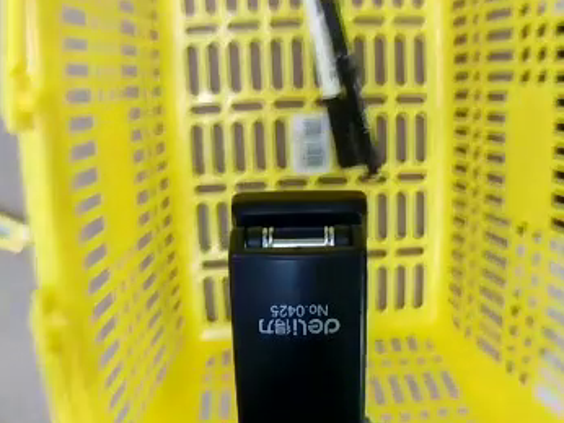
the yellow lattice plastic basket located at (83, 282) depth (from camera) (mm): 244
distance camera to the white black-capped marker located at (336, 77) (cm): 38
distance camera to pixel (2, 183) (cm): 40
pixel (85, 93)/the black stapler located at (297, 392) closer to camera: black stapler located at (297, 392)
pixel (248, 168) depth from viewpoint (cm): 40
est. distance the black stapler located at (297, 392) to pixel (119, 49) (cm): 24
